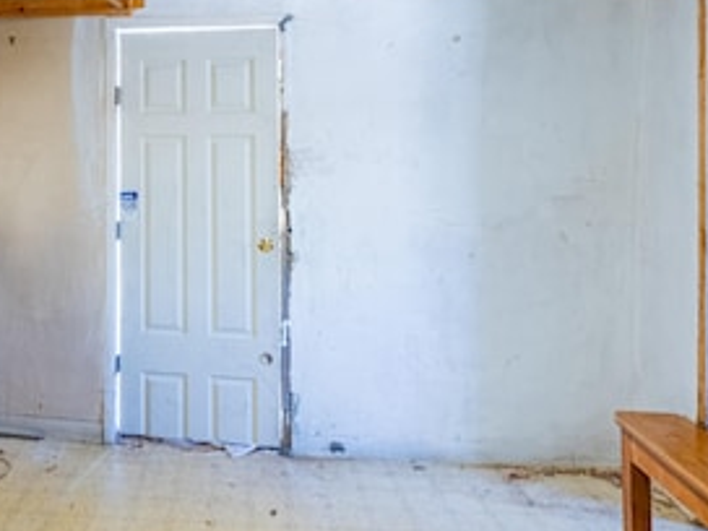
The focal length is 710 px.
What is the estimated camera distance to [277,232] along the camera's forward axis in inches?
135

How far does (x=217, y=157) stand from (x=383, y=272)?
94 cm

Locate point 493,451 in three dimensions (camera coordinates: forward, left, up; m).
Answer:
(3.72, -0.57, -0.82)

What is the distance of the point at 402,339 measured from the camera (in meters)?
3.58

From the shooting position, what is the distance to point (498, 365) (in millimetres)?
3662

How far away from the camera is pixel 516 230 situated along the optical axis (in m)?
3.58

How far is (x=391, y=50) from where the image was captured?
3359 millimetres

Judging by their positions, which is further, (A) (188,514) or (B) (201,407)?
(B) (201,407)

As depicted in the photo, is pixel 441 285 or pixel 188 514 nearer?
pixel 188 514

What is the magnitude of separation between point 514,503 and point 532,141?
155 centimetres

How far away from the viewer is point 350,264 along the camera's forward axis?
11.5ft

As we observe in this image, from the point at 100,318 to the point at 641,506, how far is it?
2308mm

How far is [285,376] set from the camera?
3.54 m

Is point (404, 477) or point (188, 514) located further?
point (404, 477)

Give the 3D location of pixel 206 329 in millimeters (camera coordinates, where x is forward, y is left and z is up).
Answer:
(3473, 724, -305)

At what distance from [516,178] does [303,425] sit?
4.98 ft

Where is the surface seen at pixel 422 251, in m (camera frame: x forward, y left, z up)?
(3.53, -0.28, 0.09)

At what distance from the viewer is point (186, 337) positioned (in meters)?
3.47

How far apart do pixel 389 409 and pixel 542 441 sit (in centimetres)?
69

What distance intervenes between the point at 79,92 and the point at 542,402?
2.59m

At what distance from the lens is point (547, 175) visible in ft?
11.7
